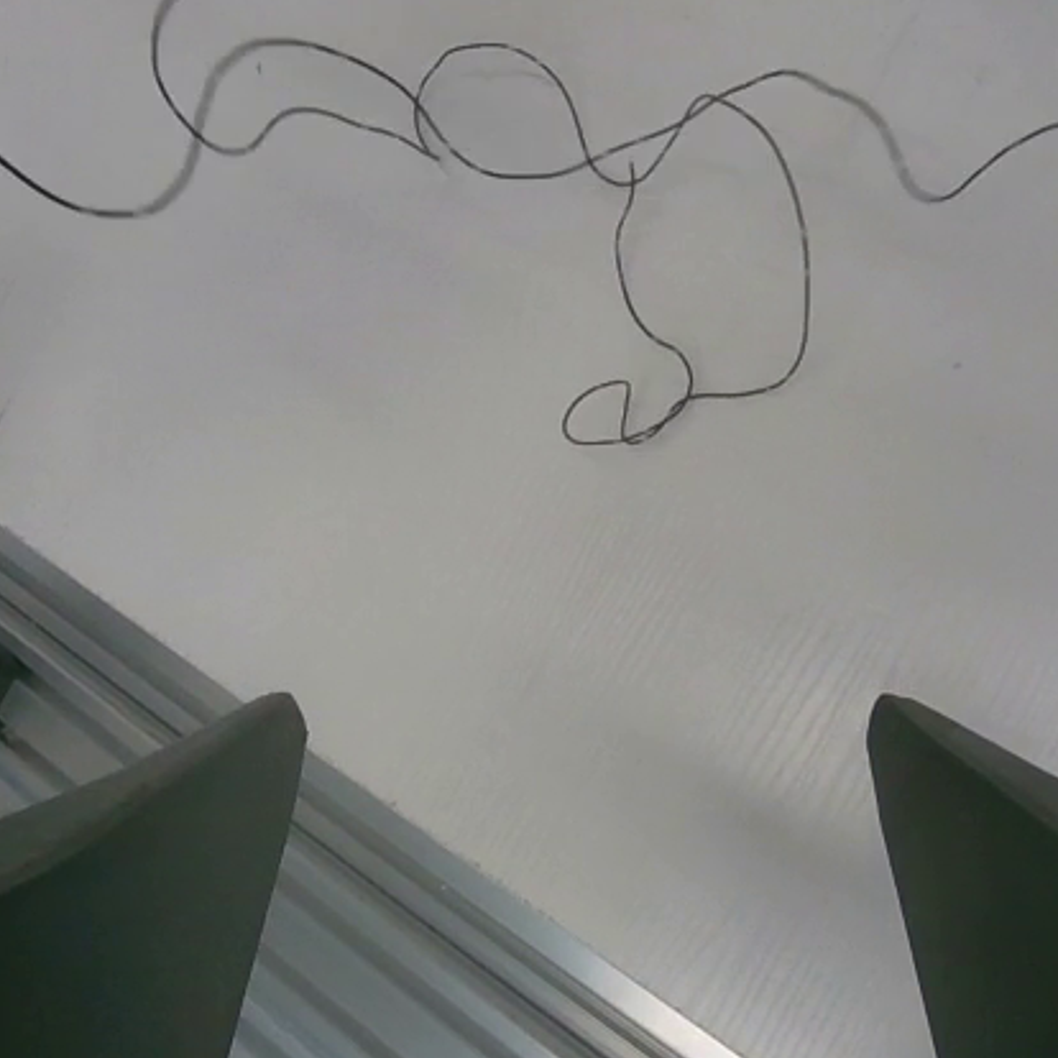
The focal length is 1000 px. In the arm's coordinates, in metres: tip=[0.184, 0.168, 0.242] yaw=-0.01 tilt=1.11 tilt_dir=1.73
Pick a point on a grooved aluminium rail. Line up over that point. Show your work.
Grooved aluminium rail: pixel (461, 1056)
Where the gripper would land: (781, 779)
Error right in the image ≈ -0.128 m
Error up in the image ≈ -0.105 m
Image right, in the arm's axes = (cos(yaw), sin(yaw)) = (cos(-0.01), sin(-0.01)) = (1.000, -0.010)
Image up, in the arm's axes = (-sin(yaw), cos(yaw)) = (0.010, 1.000)
Move = error right × image right + error up × image up = -0.128 × (1.000, -0.010) + (-0.105) × (0.010, 1.000) = (-0.129, -0.104) m
Goal = tip + move = (0.184, 0.168) + (-0.129, -0.104) = (0.055, 0.064) m
Length of the move = √((-0.129)² + (-0.104)²) = 0.166 m
Lined up to begin with (within 0.02 m)? 0.166 ≥ 0.02, so no
